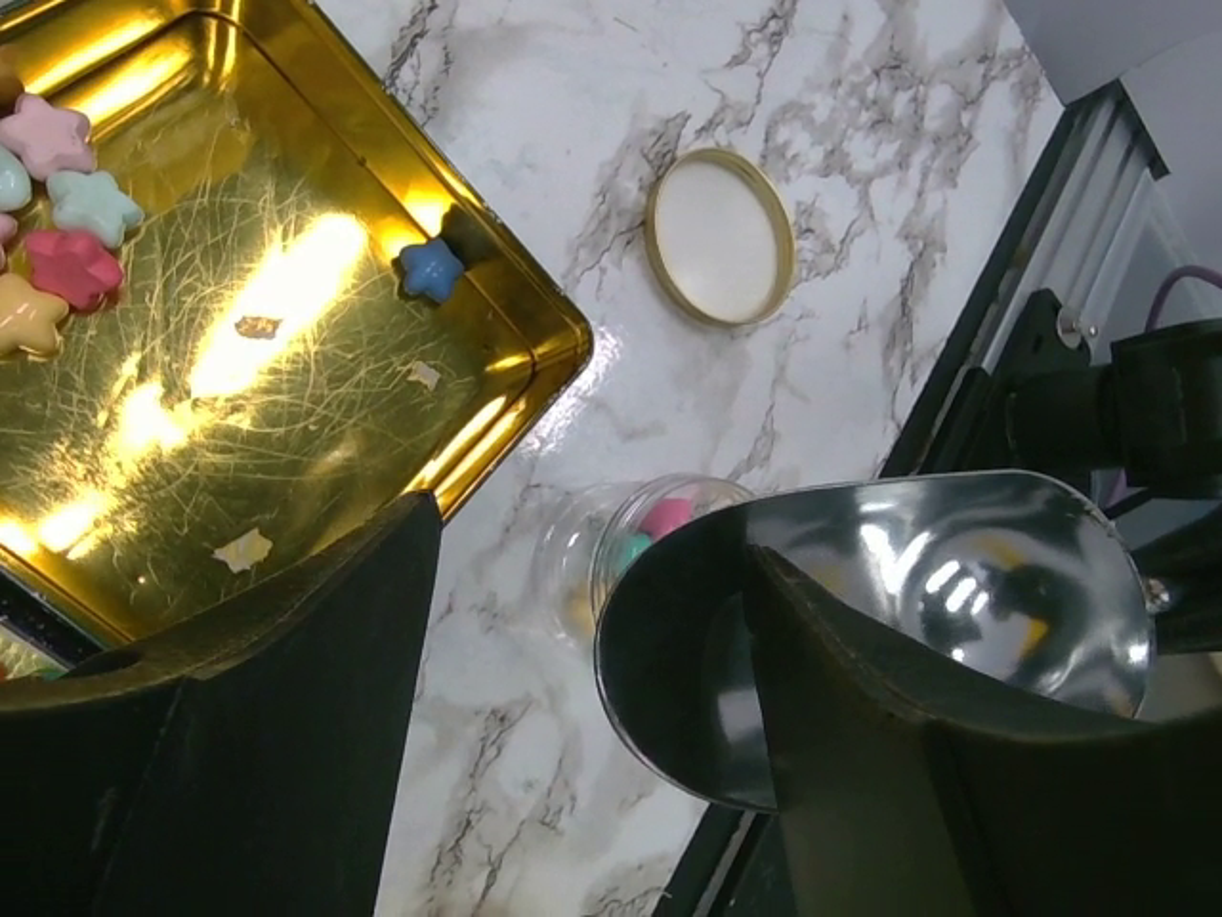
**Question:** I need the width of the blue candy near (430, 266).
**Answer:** 2.2 centimetres.

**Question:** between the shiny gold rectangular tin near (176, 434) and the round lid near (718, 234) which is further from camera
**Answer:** The round lid.

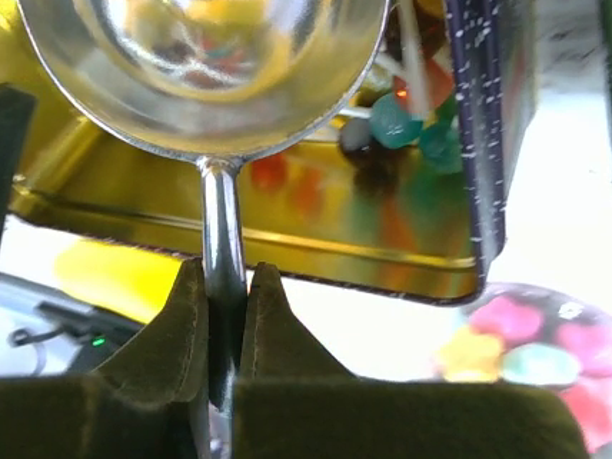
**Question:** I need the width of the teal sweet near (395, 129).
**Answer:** 1.3 centimetres.

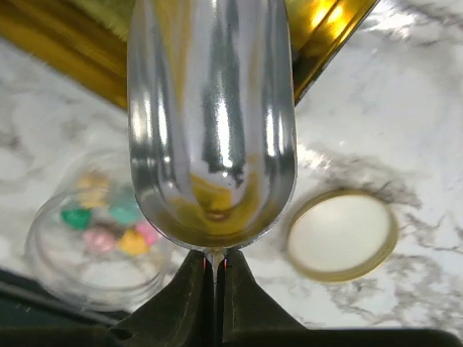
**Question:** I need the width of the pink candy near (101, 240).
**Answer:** 2.4 centimetres.

